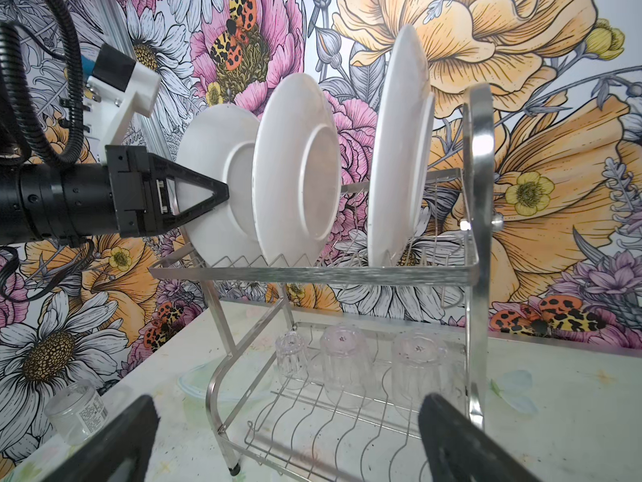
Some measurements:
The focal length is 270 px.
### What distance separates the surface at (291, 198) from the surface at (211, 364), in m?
approximately 0.537 m

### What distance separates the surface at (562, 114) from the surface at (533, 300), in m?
approximately 0.292 m

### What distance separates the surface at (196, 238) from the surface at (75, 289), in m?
approximately 0.578 m

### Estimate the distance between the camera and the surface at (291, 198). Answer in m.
approximately 0.243 m

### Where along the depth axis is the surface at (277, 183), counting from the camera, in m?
approximately 0.228 m

